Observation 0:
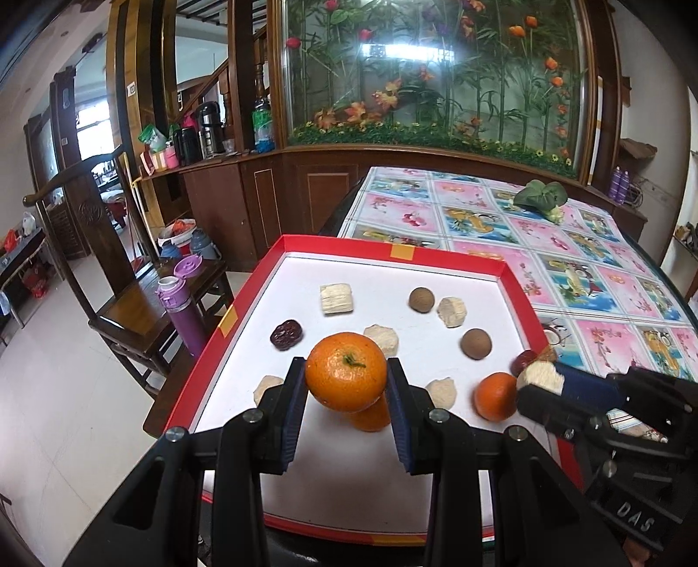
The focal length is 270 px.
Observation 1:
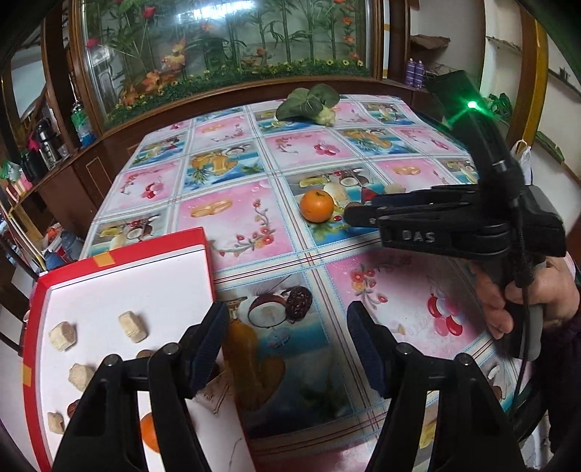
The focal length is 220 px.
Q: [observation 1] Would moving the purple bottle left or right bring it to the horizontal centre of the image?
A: Left.
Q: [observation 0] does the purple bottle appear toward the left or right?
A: Left.
